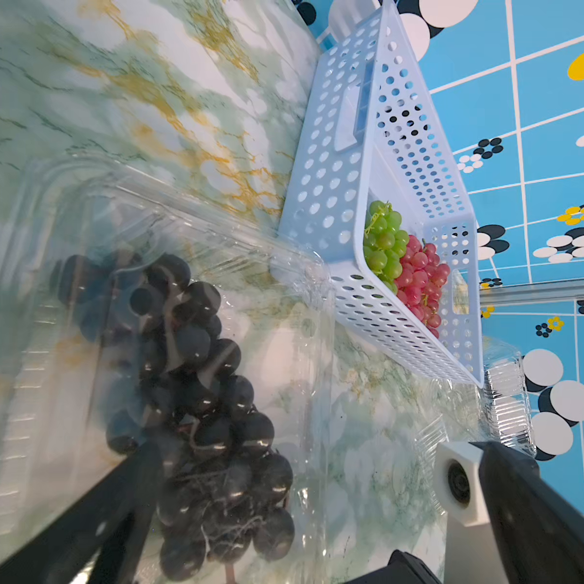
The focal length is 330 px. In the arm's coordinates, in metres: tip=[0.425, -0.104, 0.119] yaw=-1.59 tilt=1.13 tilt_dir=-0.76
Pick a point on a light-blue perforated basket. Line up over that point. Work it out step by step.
Light-blue perforated basket: at (327, 202)
Going straight down, the gripper lands at: (173, 434)
Error right in the image ≈ 0.087 m
Error up in the image ≈ 0.127 m
Image right, in the arm's axes = (cos(yaw), sin(yaw)) = (cos(-1.59), sin(-1.59)) = (-0.019, -1.000)
Image up, in the arm's axes = (-sin(yaw), cos(yaw)) = (1.000, -0.019)
Move = error right · image right + error up · image up = 0.087 · (-0.019, -1.000) + 0.127 · (1.000, -0.019) = (0.125, -0.089) m
New position = tip + move = (0.425, -0.104) + (0.125, -0.089) = (0.550, -0.193) m
Length of the move = √(0.125² + (-0.089)²) = 0.153 m
Lined up to begin with (within 0.02 m)? 0.153 ≥ 0.02, so no
